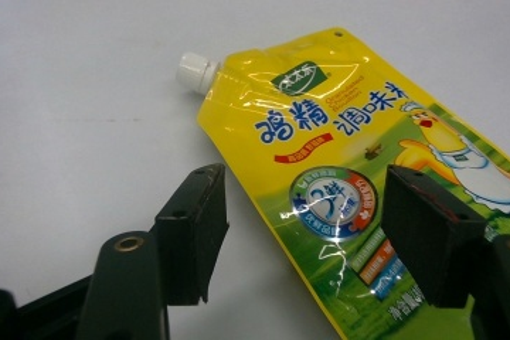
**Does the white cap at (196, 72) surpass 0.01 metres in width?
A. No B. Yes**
B

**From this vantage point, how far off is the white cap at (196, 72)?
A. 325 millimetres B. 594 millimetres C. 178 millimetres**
C

